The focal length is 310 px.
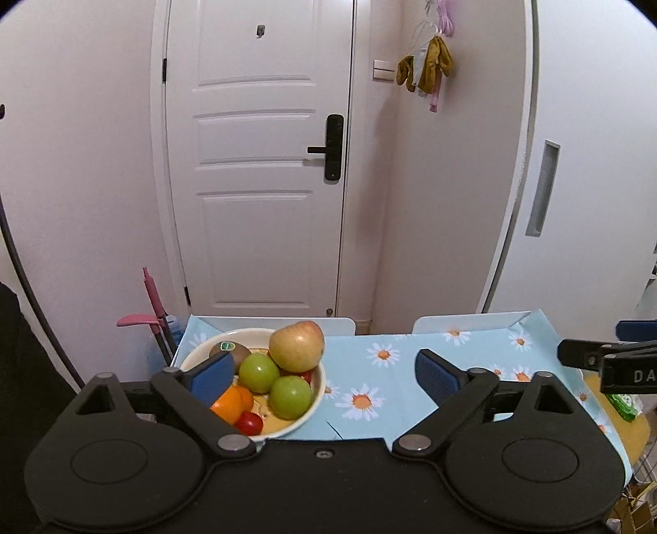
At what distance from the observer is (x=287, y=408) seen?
0.346 meters

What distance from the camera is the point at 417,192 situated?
94.1 centimetres

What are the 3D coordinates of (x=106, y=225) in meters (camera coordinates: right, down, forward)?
(-0.725, -0.196, 0.815)

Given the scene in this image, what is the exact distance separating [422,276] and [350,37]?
3.189 feet

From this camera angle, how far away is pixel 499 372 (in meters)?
0.445

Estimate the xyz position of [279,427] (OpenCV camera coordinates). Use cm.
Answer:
(-5.7, 17.8, 35.0)

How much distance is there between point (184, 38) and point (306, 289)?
131.1 centimetres

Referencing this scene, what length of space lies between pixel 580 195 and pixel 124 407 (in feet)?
2.561

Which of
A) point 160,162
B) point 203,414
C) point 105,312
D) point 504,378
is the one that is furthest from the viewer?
point 160,162

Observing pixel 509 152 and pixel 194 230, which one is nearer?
pixel 509 152

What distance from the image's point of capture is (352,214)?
4.318 ft

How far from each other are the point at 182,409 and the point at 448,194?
2.606 ft

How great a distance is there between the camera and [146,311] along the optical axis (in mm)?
1126

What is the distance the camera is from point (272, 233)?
52.66 inches

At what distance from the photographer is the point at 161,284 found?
129.0 cm

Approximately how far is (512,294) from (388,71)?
980 millimetres

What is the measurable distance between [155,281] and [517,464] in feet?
4.652

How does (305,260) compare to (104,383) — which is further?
(305,260)

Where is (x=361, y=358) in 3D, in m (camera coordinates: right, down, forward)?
(0.058, 0.117, 0.475)

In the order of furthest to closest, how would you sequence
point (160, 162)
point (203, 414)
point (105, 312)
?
point (160, 162) → point (105, 312) → point (203, 414)

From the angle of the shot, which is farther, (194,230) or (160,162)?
(194,230)

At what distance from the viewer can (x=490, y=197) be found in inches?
21.24

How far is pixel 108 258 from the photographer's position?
0.838 meters
